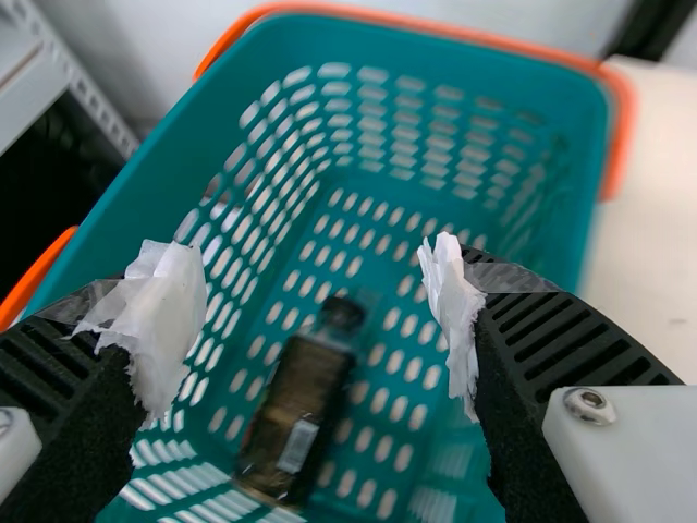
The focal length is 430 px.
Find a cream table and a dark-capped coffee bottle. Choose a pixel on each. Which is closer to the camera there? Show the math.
Cream table: pixel (668, 240), depth ≈ 25.2 cm
Dark-capped coffee bottle: pixel (301, 403), depth ≈ 31.7 cm
Depths: 25.2 < 31.7
Closer to the camera: cream table
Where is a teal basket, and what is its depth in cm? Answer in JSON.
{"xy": [436, 61], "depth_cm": 30.4}
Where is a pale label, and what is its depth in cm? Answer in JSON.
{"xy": [298, 445], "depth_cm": 30.6}
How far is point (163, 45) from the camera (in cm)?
68.0
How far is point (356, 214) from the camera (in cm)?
46.5
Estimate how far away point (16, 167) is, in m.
0.85
